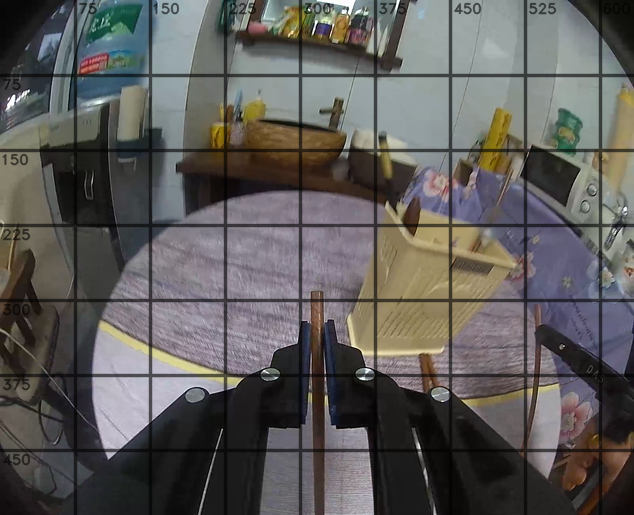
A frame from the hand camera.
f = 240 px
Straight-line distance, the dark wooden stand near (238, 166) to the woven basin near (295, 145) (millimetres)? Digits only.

198

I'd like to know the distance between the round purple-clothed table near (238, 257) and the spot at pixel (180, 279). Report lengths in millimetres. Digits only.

93

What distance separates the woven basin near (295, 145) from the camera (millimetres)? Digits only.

705

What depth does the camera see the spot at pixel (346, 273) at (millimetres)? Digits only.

373

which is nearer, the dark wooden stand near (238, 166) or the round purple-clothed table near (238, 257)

round purple-clothed table

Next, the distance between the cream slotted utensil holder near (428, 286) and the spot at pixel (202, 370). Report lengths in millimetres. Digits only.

226

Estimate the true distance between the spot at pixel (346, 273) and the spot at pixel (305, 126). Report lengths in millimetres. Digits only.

848

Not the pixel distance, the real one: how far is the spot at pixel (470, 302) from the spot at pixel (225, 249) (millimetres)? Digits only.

341

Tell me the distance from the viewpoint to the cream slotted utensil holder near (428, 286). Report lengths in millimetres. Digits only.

194

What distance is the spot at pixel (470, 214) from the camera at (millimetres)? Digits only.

807

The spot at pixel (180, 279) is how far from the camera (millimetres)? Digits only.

290

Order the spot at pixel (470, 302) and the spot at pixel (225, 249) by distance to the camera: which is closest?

spot at pixel (470, 302)

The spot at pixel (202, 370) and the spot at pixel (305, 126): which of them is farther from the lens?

spot at pixel (305, 126)

